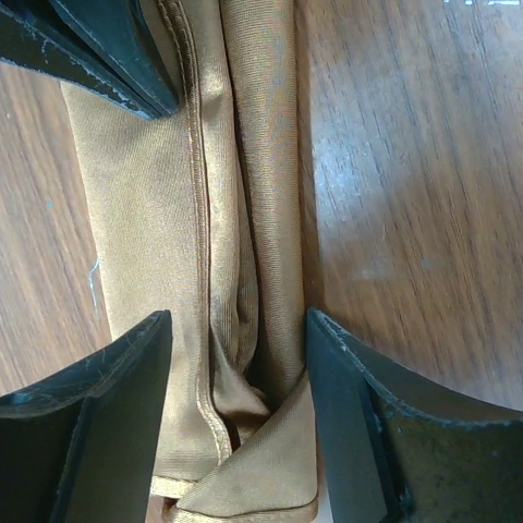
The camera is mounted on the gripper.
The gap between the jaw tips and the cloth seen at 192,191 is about 5 centimetres.
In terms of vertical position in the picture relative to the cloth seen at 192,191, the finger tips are further down.
